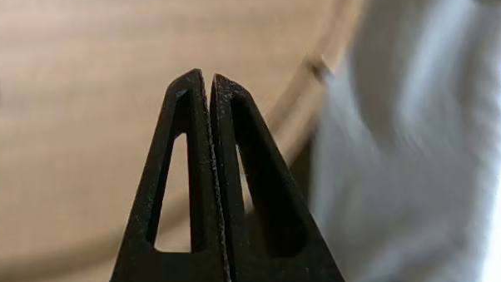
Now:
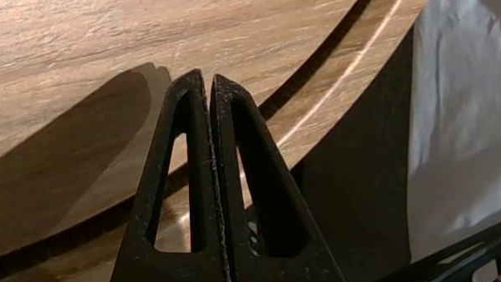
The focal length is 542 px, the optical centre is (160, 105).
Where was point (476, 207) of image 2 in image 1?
[357, 279]
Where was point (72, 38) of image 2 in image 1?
[131, 131]
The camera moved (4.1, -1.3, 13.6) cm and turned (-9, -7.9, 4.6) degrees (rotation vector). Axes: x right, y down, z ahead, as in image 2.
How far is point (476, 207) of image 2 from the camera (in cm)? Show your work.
Match in image 1: (357, 279)
Lens distortion: small
Without the rotation = (357, 279) rotated by (9, 7.9, -4.6) degrees = (448, 177)
Parallax in y = 177 - 207 = -30 px
Pixels from centre = 177 - 105 = 72 px
Depth = (focal length * move down - pixels from centre * move ahead) / parallax = (542 * (-1.3) - 72 * 13.6) / (-30) = (-704.6 - 979.2) / (-30) = -1683.8 / (-30) = 56.1 cm
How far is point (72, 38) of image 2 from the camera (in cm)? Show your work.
Match in image 1: (131, 131)
Lens distortion: small
Without the rotation = (131, 131) rotated by (9, 7.9, -4.6) degrees = (205, 45)
Parallax in x = 205 - 72 = 133 px
Pixels from centre = 205 - 160 = 45 px
Depth = (focal length * move right - pixels from centre * move ahead) / parallax = (542 * 4.1 - 45 * 13.6) / 133 = (2222.2 - 612) / 133 = 1610.2 / 133 = 12.1 cm
